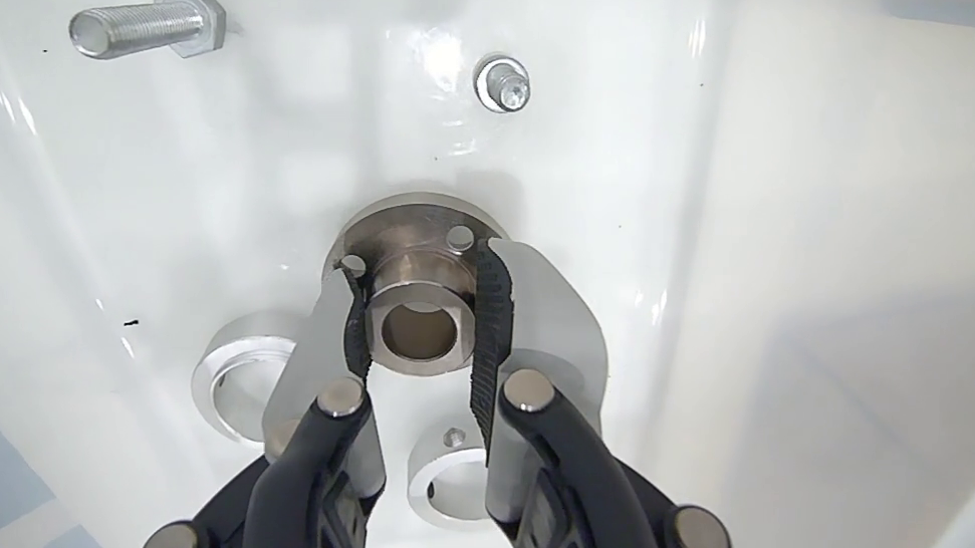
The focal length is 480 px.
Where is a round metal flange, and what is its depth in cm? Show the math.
Position in the image: (412, 249)
Opposite edges: (383, 366), (429, 193)
Size in pixels = sqrt((429 - 383)^2 + (366 - 193)^2) = 179 px
Physical size: about 4.9 cm
Depth = focal length * physical size / size in pixels = 480 * 4.9 / 179 = 13.1 cm
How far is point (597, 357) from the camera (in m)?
0.102
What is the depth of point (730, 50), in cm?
11.8
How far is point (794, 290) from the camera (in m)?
0.159
